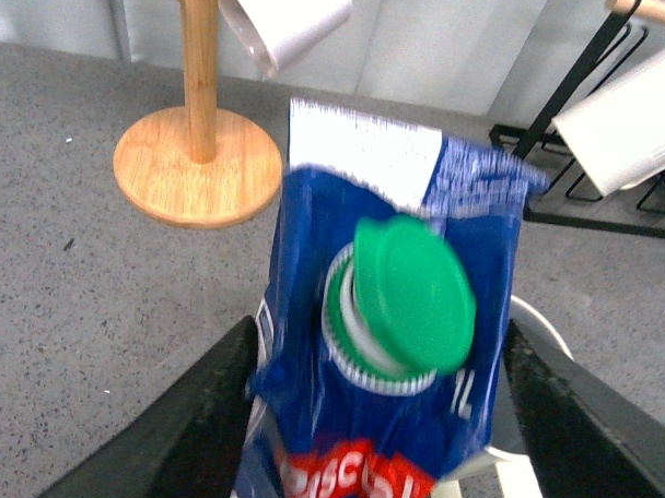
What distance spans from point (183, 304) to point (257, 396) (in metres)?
0.222

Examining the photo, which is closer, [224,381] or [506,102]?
[224,381]

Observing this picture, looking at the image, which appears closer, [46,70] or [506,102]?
[46,70]

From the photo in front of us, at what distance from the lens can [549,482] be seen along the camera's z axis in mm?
81

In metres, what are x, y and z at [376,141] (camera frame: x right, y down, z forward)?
(0.009, -0.023, 0.093)

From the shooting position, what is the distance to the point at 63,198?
1.029ft

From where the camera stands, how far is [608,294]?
380mm

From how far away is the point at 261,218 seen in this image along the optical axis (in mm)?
344

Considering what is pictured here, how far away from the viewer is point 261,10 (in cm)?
25.0

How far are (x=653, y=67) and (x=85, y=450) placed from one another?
0.460 m

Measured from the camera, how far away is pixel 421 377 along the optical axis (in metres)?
0.079

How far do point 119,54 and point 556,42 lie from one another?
453 mm

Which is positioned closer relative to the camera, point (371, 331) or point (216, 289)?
point (371, 331)

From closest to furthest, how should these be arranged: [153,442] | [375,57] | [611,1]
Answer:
[153,442] → [611,1] → [375,57]

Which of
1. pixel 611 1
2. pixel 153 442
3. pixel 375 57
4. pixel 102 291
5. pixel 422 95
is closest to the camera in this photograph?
pixel 153 442

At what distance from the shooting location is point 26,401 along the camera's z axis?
23.1 centimetres

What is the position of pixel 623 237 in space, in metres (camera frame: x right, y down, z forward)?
(0.295, -0.012, 0.435)

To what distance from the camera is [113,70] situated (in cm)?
41.2

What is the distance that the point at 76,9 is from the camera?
0.385 meters

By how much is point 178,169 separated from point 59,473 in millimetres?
213

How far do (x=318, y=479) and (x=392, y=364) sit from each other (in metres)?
0.031

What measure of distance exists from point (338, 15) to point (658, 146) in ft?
0.859

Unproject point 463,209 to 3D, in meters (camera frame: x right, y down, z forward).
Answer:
(0.028, -0.008, 0.093)
